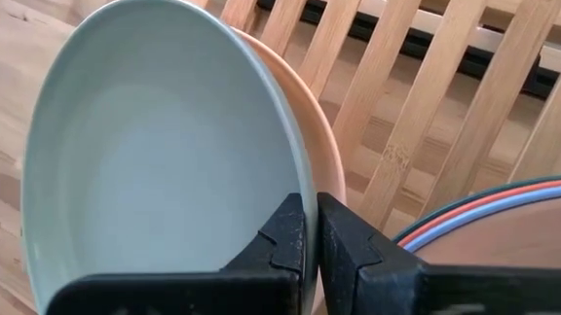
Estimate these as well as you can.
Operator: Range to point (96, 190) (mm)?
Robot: 180 millimeters
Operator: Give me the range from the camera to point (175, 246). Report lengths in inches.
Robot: 6.1 inches
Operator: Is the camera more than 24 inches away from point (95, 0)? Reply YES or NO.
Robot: NO
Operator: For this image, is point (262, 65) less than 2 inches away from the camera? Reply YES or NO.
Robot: NO
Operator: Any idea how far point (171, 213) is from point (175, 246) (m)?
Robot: 0.016 meters
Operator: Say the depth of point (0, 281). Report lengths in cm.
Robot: 47.1 centimeters
